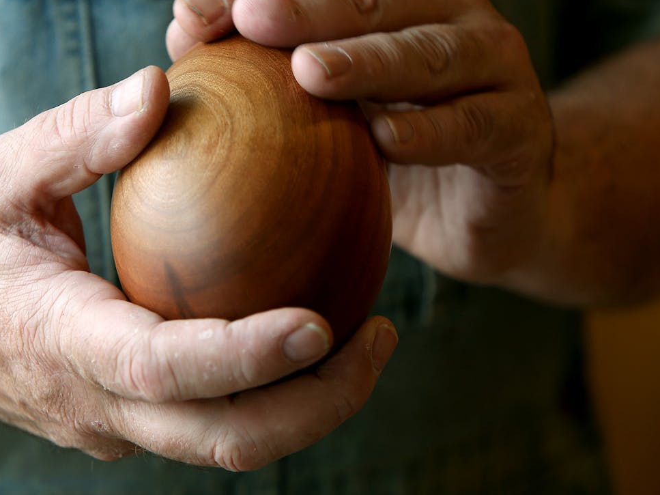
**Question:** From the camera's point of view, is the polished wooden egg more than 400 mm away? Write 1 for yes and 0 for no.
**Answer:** 0

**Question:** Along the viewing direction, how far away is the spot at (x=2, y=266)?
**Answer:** 341 mm.

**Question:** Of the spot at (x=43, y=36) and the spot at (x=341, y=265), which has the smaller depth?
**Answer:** The spot at (x=341, y=265).

